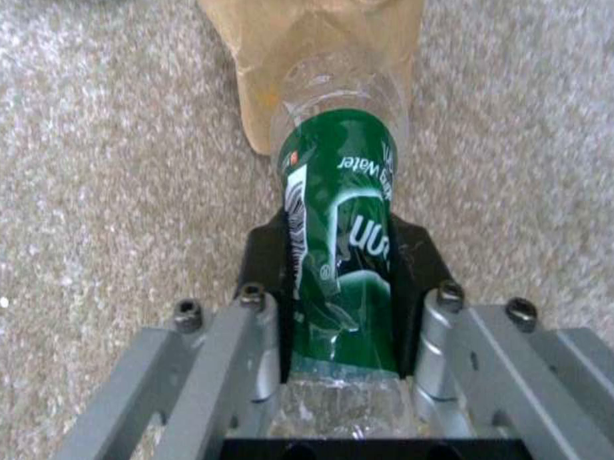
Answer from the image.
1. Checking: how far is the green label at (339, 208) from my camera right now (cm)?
10.6 centimetres
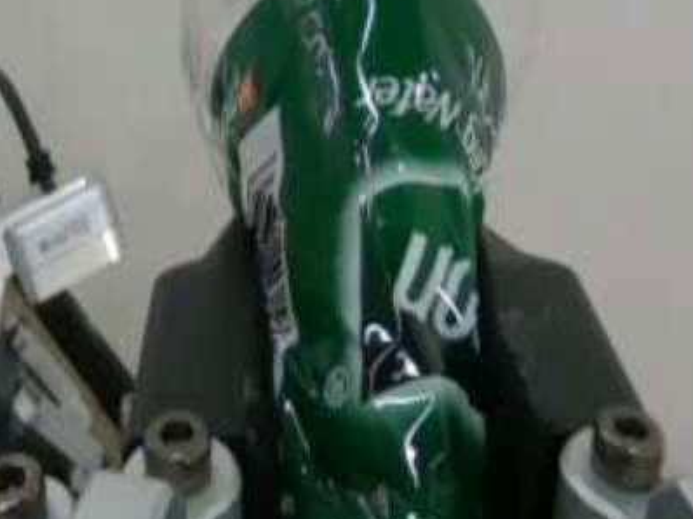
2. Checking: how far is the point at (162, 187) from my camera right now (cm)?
81.9 centimetres
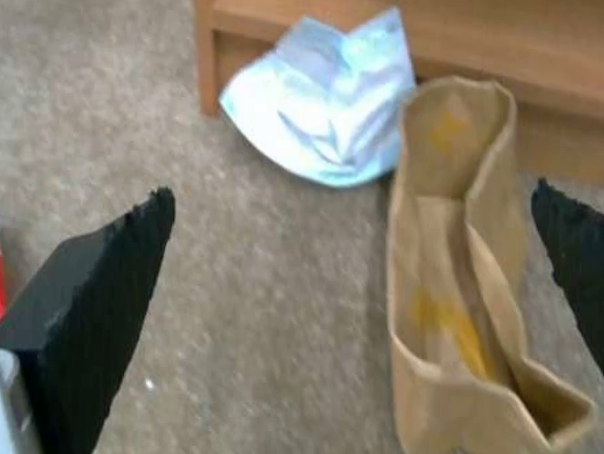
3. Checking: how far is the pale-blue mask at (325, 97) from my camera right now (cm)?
30.5 centimetres
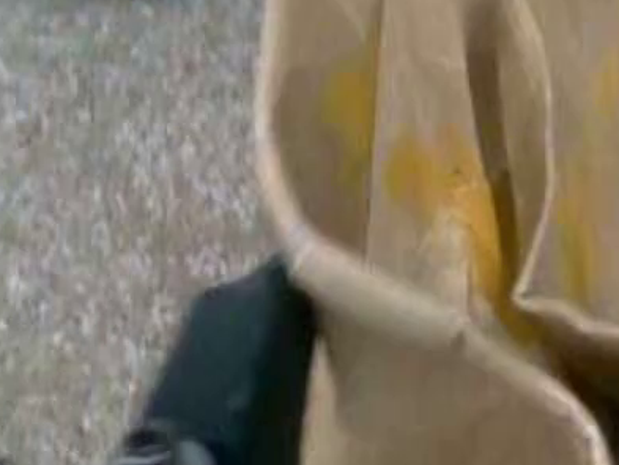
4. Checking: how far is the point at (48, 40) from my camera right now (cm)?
22.3 centimetres
